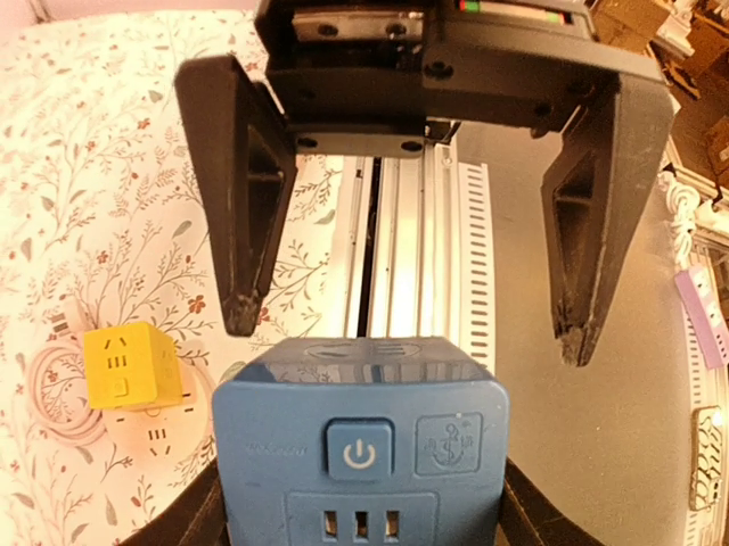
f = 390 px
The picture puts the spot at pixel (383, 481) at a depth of 6.7 centimeters.
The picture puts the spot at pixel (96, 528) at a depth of 25.0 centimeters.
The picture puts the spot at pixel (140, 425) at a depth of 27.2 centimeters.
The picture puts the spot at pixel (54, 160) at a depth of 37.5 centimeters.
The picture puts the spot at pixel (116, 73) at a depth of 43.6 centimeters.
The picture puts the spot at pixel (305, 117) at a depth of 13.3 centimeters.
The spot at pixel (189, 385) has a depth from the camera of 29.2 centimeters.
